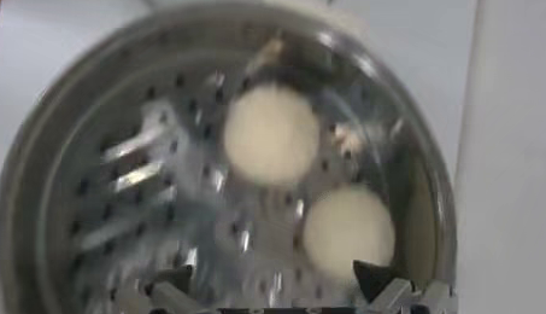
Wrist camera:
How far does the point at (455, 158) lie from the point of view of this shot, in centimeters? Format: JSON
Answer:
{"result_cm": 55.6}
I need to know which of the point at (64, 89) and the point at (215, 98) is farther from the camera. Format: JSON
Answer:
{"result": "point at (215, 98)"}
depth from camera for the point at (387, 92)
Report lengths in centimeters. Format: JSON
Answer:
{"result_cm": 29.9}
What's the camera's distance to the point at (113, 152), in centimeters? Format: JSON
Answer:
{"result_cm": 29.6}
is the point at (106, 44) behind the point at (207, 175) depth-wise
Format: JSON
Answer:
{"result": false}
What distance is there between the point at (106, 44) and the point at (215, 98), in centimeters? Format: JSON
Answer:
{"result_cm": 10.1}
